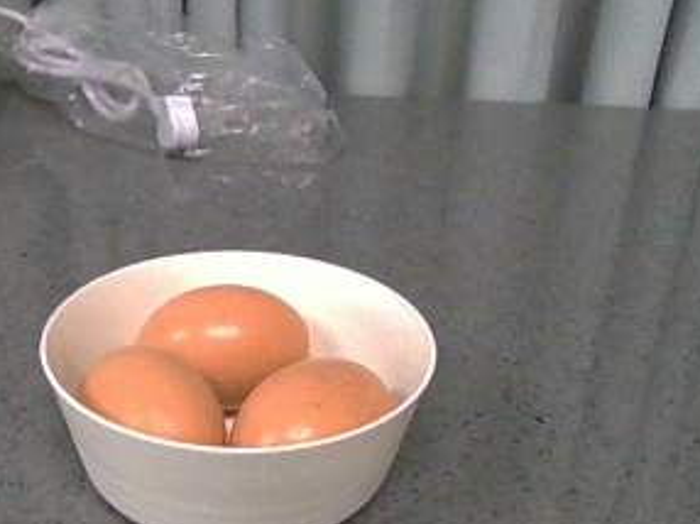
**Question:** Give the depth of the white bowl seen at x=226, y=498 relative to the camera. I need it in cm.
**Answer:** 26 cm

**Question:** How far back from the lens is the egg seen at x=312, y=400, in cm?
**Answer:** 27 cm

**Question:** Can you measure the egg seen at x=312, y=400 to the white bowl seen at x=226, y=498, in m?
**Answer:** 0.04 m

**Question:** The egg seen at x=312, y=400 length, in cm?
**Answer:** 4 cm

